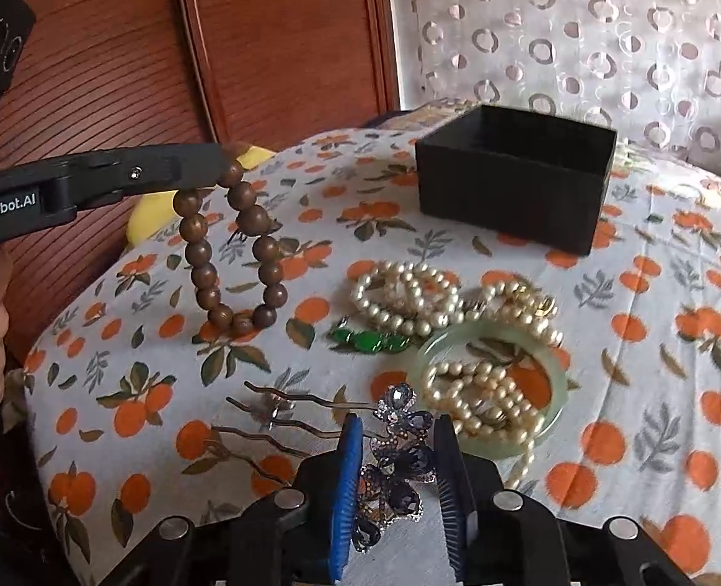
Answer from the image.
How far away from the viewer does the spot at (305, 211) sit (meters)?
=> Around 0.311 m.
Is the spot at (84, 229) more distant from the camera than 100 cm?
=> No.
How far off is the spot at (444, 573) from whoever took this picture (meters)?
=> 0.103 m or so.
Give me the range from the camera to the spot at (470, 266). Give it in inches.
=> 8.8 in, roughly.
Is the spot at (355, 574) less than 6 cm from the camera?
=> No.
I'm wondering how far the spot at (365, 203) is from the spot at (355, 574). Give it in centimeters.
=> Estimated: 26.1 cm.
